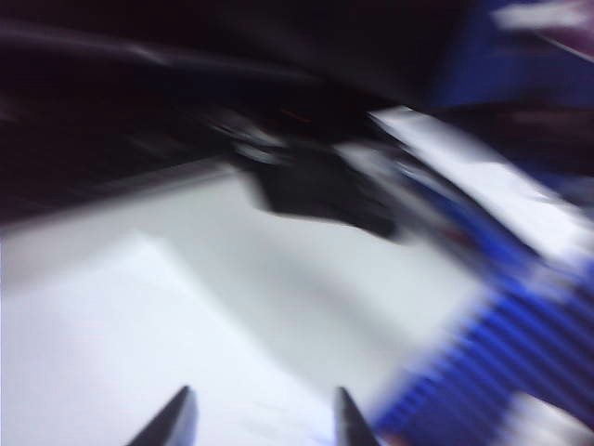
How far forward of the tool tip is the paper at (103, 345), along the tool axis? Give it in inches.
7.3
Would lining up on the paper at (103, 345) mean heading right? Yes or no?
No
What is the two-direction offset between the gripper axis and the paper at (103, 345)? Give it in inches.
left: 6.1 and down: 6.7
